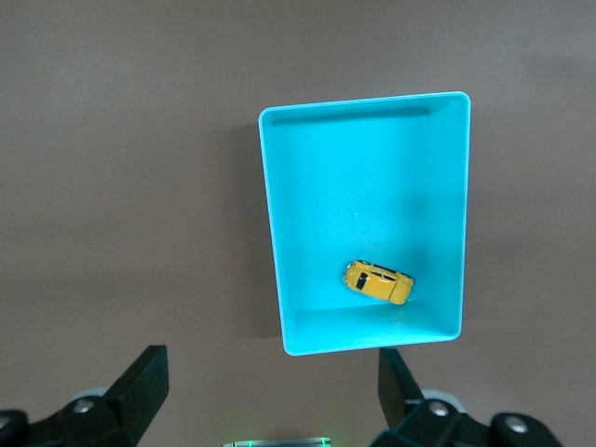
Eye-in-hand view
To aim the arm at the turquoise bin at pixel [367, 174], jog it 4.4 in right and 3.6 in up.
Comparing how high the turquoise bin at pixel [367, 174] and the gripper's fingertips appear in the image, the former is higher.
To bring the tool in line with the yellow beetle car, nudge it right.
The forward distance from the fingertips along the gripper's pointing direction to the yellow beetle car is 14.3 in.
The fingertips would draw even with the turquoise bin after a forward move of 14.6 in.
